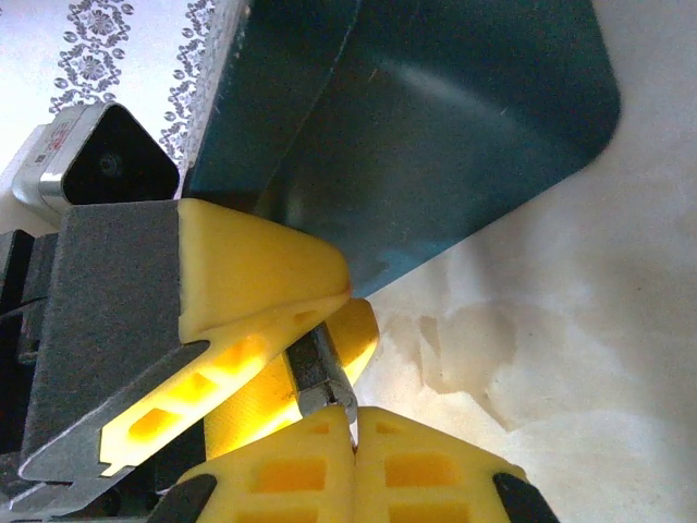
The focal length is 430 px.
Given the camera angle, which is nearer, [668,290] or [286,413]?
[668,290]

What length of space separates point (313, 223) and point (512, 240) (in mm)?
50

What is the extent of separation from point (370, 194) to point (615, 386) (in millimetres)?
61

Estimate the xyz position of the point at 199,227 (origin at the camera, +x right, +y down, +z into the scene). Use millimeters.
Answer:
(-30, -8, 86)

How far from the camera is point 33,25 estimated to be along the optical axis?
1.737 feet

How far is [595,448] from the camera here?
7.8 cm

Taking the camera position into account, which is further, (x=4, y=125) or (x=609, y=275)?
(x=4, y=125)

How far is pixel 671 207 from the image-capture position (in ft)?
0.243

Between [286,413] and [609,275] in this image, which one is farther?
[286,413]

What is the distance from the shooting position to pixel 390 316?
152 millimetres

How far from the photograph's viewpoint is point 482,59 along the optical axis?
0.067 m

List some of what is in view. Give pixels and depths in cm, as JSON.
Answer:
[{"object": "slim silvery metal key", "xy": [325, 381], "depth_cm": 10.4}]

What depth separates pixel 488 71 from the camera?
0.069 metres

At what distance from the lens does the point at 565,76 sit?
0.077 metres

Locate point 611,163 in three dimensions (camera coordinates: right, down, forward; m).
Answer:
(0.053, -0.021, 0.086)

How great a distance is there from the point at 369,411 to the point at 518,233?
0.056 meters

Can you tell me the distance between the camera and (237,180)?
89mm

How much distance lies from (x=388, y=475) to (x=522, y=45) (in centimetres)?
7.5
